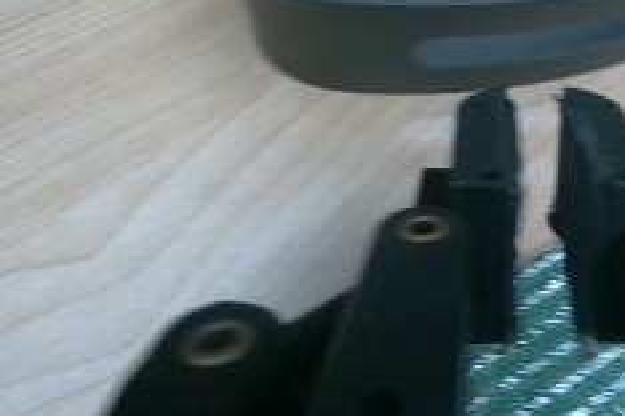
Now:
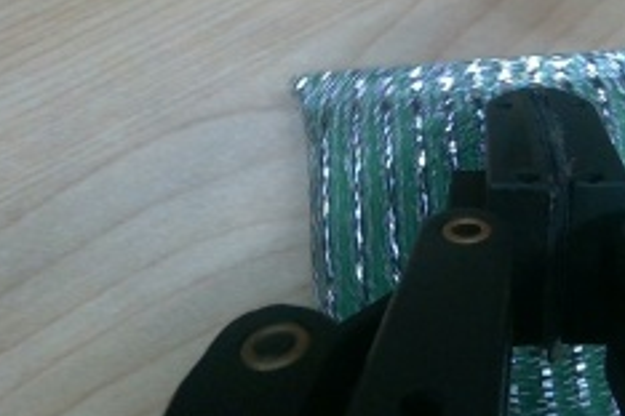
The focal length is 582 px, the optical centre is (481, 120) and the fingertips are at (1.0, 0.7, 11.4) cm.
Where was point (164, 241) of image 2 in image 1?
out of view
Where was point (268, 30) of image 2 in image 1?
[48, 192]
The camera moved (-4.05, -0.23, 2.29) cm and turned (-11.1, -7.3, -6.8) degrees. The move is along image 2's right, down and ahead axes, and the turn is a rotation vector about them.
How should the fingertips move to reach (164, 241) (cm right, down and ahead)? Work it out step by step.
In image 1: out of view, so can't triangulate
Depth: about 12.1 cm
Right of the camera = (x - centre x) * depth / focal length = (164 - 481) * 12.1 / 582 = -6.6 cm
Down from the camera = (y - centre y) * depth / focal length = (241 - 120) * 12.1 / 582 = 2.5 cm
From the fingertips = (right, down, depth) - fingertips = (-6.6, 2.5, 12.1) - (1.0, 0.7, 11.4) = (-7.6, 1.8, 0.7) cm
Would the fingertips close on that exact spot? no
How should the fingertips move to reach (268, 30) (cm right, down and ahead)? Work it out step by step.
In image 1: (48, 192)
Lens distortion: small
Corrected for the turn = (48, 192) rotated by (11.1, 7.3, 6.8) degrees = (154, 34)
Disparity in x = 154 - 268 = -114 px
Pixels from centre = 154 - 481 = -327 px
Depth = (focal length * move right - pixels from centre * move ahead) / disparity = (582 * (-4.05) - (-327) * 2.29) / (-114) = (-2357.1 - (-748.83)) / (-114) = -1608.27 / (-114) = 14.1 cm
Right of the camera = (x - centre x) * depth / focal length = (268 - 481) * 14.1 / 582 = -5.2 cm
Down from the camera = (y - centre y) * depth / focal length = (30 - 120) * 14.1 / 582 = -2.2 cm
From the fingertips = (right, down, depth) - fingertips = (-5.2, -2.2, 14.1) - (1.0, 0.7, 11.4) = (-6.2, -2.9, 2.7) cm
Would the fingertips close on that exact spot? no
